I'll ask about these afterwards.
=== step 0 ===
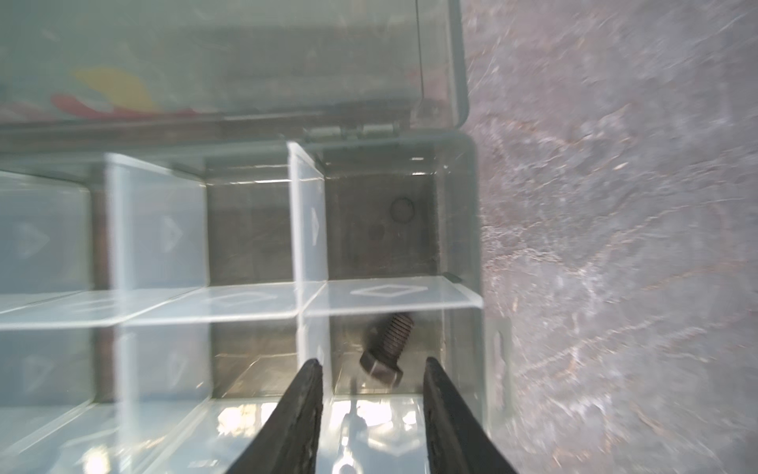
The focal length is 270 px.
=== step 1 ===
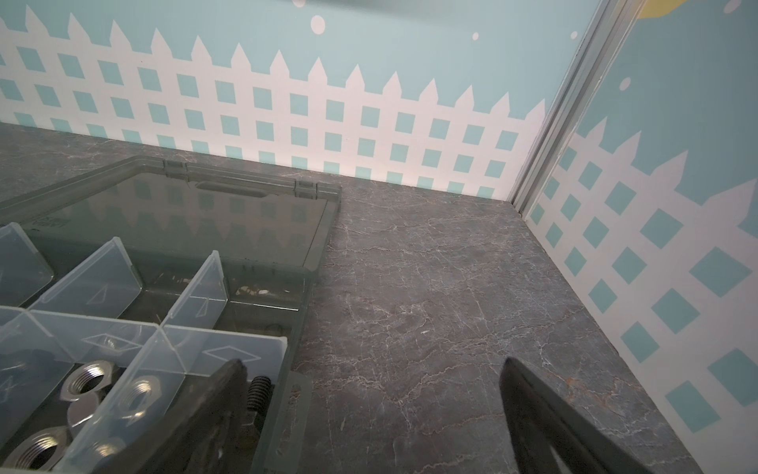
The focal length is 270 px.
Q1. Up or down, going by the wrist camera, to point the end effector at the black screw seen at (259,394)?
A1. Down.

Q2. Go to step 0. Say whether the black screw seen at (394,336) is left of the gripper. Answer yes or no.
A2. No.

